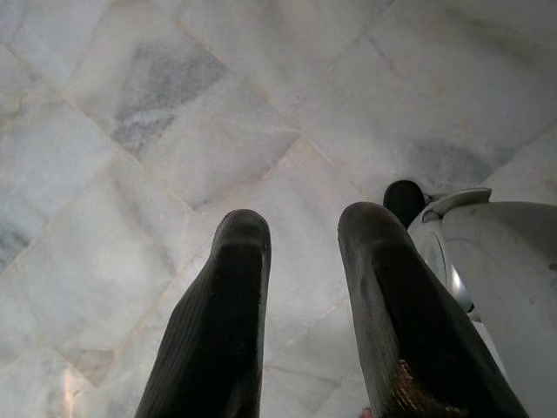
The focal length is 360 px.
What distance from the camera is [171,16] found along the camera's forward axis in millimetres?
652

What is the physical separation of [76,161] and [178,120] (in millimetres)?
236

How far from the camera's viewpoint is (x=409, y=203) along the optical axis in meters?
0.591

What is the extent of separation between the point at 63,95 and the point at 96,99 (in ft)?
0.235

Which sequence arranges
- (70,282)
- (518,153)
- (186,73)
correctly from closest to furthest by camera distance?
(518,153) → (186,73) → (70,282)

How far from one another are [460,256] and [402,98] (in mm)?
442

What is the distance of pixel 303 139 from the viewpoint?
0.635 metres

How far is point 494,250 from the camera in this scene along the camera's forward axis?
0.605 feet

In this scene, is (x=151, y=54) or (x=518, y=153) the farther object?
(x=151, y=54)

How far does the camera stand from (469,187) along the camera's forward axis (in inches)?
23.72

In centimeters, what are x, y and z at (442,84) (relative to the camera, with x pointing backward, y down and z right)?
(-59.2, -20.8, 27.0)

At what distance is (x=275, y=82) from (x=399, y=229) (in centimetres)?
59.1

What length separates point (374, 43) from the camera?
1.976ft

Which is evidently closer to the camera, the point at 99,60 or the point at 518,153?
the point at 518,153

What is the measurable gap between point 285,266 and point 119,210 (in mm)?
349

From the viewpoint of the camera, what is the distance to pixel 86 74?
0.687 meters

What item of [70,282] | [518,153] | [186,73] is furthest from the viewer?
[70,282]

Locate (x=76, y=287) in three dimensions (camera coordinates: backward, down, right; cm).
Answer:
(-74.4, 16.9, -43.4)

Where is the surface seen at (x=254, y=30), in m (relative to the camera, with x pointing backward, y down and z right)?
(-0.631, -0.317, -0.048)

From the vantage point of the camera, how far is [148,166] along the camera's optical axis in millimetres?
686

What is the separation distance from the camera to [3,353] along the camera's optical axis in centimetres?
79.6

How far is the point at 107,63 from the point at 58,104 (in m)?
0.135
